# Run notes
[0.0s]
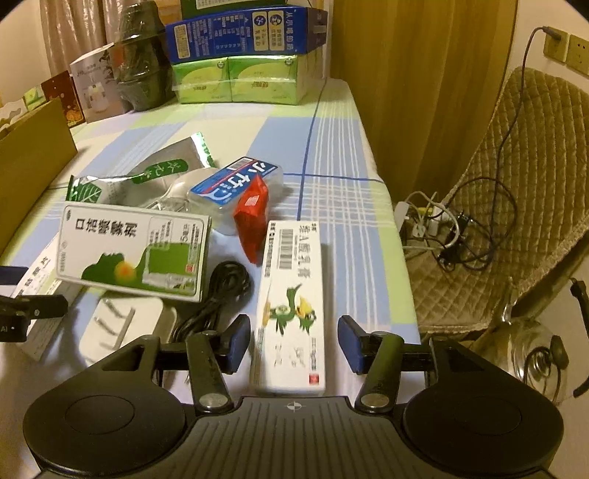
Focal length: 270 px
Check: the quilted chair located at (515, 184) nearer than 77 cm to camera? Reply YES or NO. YES
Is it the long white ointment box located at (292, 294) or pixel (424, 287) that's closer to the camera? Looking at the long white ointment box located at (292, 294) and pixel (424, 287), the camera sits closer to the long white ointment box located at (292, 294).
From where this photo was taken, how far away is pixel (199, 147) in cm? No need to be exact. From the viewpoint of this photo, pixel (199, 147) is 29 cm away.
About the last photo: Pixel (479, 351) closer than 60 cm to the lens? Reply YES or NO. YES
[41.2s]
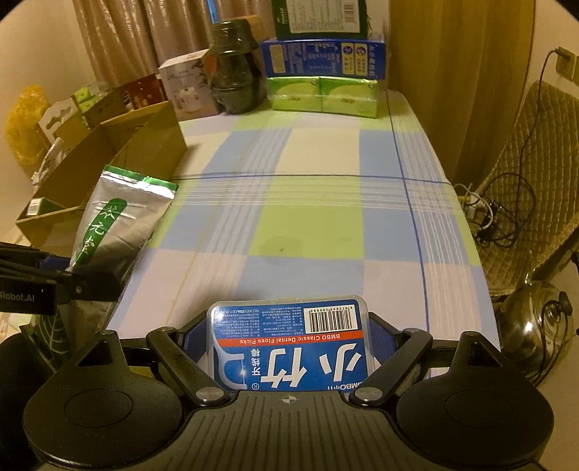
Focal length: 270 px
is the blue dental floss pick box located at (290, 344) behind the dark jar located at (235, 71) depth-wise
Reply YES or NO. NO
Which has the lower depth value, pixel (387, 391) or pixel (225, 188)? Between pixel (387, 391) and pixel (225, 188), the one more in the foreground is pixel (387, 391).
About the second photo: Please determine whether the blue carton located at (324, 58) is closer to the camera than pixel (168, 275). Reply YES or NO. NO
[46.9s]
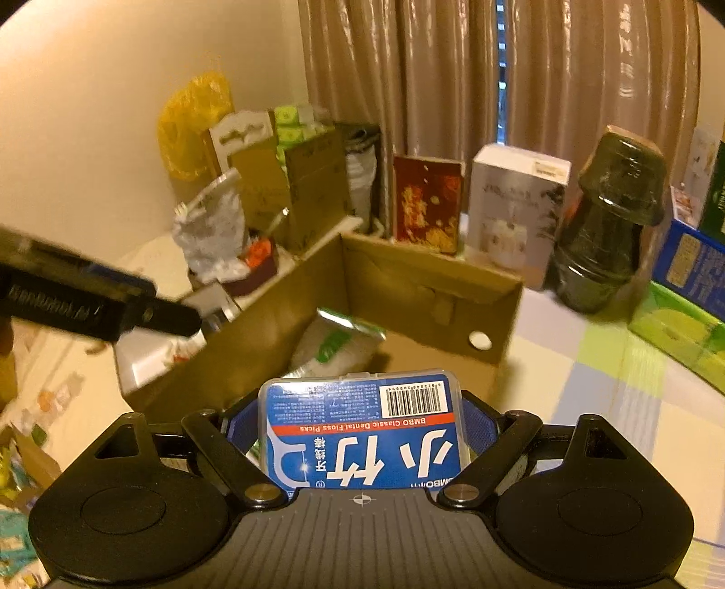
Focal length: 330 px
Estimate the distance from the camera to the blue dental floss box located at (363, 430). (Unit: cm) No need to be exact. The distance from the camera to the blue dental floss box located at (363, 430) is 11 cm.
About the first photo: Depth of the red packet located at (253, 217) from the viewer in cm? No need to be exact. The range from the camera to the red packet located at (253, 217) is 20 cm.
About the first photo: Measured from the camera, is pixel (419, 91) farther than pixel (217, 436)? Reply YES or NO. YES
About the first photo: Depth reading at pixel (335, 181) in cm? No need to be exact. The range from the camera to pixel (335, 181) is 29 cm.
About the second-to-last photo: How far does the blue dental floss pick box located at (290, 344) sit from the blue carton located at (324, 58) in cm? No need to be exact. The vector from the blue carton located at (324, 58) to the blue dental floss pick box located at (290, 344) has a length of 60 cm.
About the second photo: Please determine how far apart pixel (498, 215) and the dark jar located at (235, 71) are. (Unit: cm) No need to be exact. Between pixel (498, 215) and the dark jar located at (235, 71), the distance is 89 cm.
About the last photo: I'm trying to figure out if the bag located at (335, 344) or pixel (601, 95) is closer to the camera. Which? Comparing the bag located at (335, 344) with pixel (601, 95), the nearer to the camera is the bag located at (335, 344).
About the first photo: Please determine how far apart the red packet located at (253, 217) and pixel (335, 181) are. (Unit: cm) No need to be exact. The segment joining the red packet located at (253, 217) and pixel (335, 181) has a length of 13 cm.
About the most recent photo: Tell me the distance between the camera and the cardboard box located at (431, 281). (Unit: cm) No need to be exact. The picture puts the cardboard box located at (431, 281) at a depth of 35 cm.
